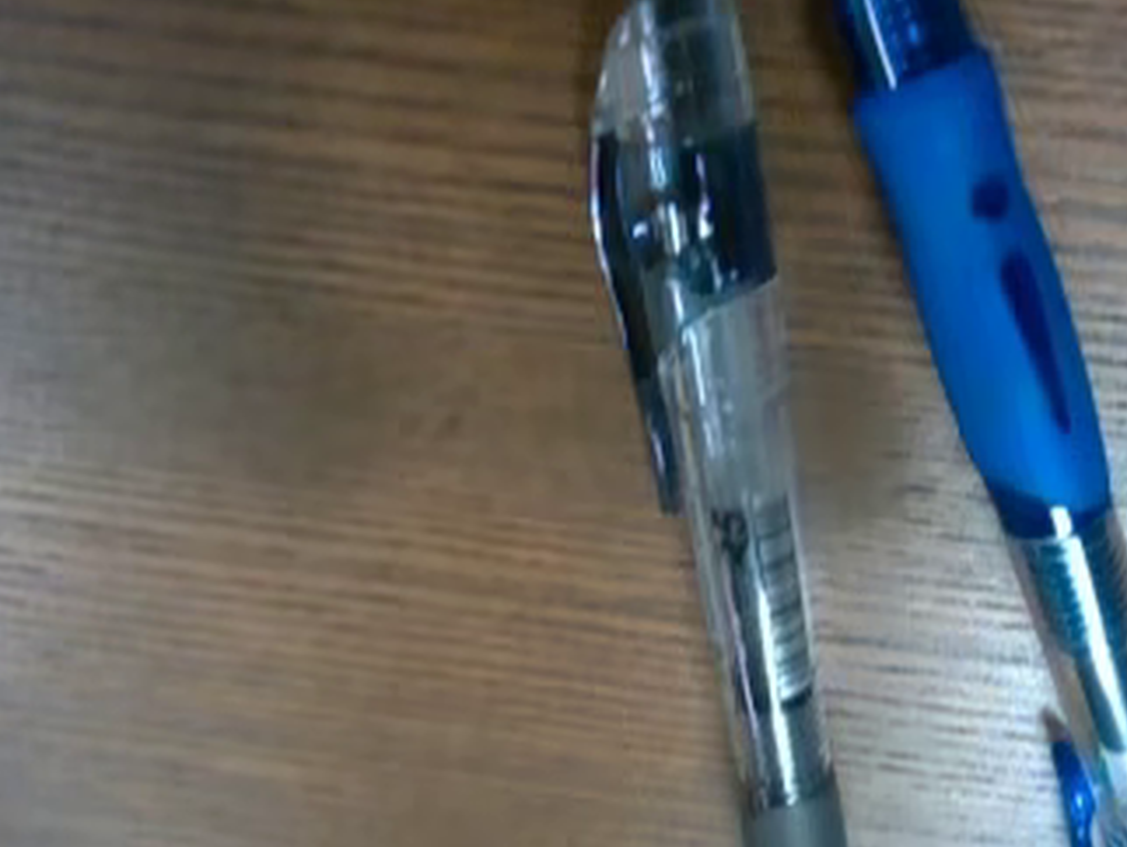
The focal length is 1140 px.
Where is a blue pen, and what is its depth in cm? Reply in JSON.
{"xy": [932, 113], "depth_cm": 8.3}
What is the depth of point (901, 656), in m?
0.122
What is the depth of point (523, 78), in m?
0.094
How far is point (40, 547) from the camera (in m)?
0.124
